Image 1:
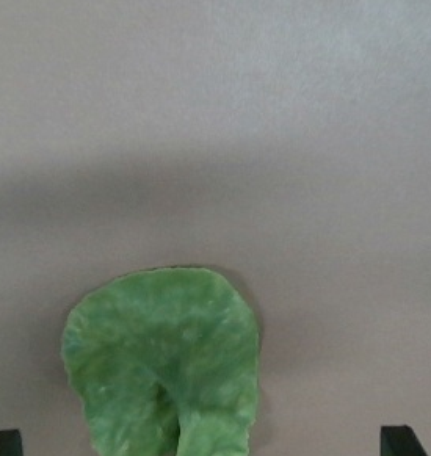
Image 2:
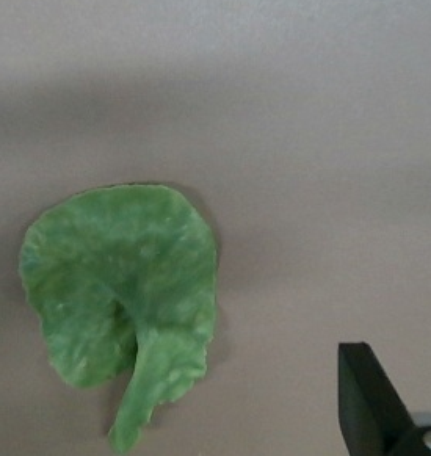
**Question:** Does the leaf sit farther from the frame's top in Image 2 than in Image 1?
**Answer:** no

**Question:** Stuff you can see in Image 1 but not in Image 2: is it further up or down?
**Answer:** up

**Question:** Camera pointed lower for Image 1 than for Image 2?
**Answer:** no

